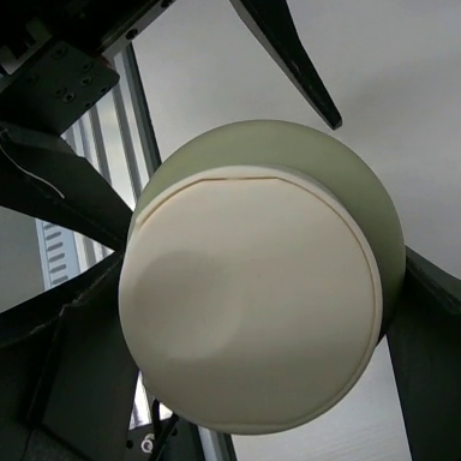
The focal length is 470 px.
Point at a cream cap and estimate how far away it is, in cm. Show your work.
Location: (251, 298)
Edge pixels: (250, 166), (250, 432)
Size in the image = 432 - 166 = 266 px
Real size ≈ 5.1 cm
Depth = focal length * real size / size in the image = 470 * 5.1 / 266 = 9.0 cm
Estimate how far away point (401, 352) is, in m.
0.122
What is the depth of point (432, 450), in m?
0.098
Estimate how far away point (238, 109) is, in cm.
42.3
